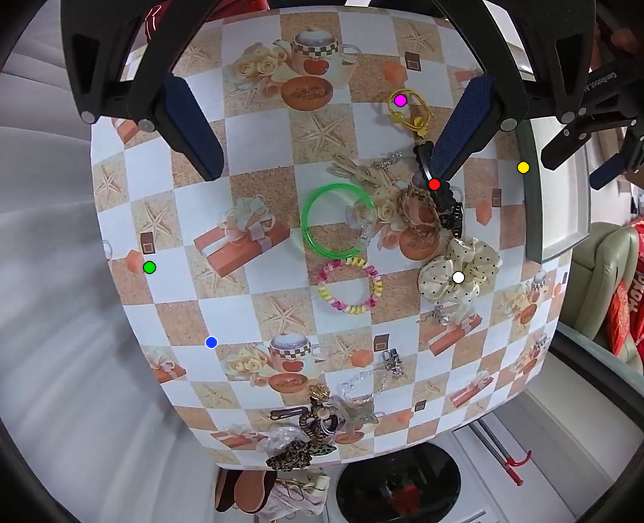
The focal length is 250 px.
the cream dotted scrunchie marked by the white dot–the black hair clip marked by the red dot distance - 11.2 cm
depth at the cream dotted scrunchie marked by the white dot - 26.6 cm
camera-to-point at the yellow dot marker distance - 26.6 cm
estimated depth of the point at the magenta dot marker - 23.4 cm
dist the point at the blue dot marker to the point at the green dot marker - 12.1 cm
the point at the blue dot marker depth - 27.2 cm
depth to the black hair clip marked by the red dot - 25.4 cm
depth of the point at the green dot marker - 24.1 cm
